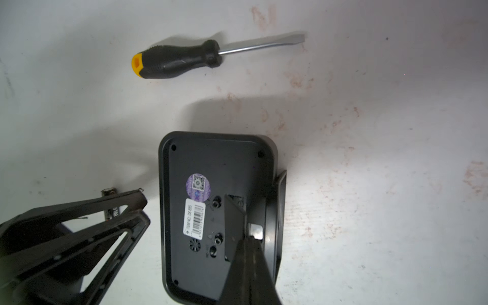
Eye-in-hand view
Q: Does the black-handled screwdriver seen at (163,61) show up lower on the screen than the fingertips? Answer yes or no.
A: No.
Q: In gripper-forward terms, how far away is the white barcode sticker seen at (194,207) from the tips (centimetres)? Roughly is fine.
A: 5
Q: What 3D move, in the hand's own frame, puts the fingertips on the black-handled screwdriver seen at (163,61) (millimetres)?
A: 75 to the left, 87 up, 107 forward
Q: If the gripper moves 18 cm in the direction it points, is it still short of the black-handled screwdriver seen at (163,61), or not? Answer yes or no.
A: No.
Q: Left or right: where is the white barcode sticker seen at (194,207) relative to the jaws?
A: left
